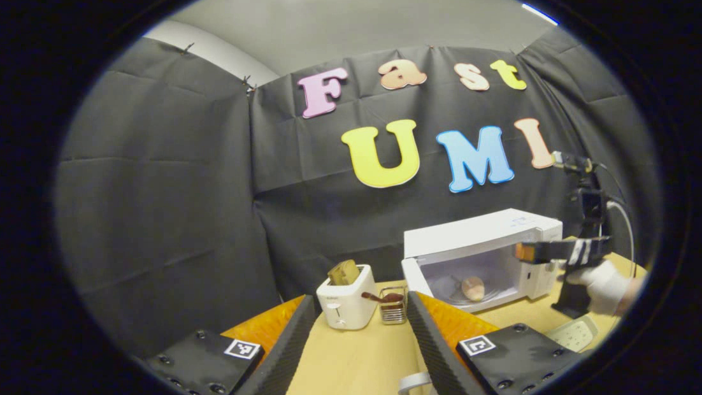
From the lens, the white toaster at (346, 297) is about 488 millimetres away.
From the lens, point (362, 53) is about 1056 millimetres away.
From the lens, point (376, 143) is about 901 millimetres away.
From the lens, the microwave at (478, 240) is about 406 millimetres away.
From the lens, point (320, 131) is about 951 millimetres away.
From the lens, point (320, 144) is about 933 millimetres away.
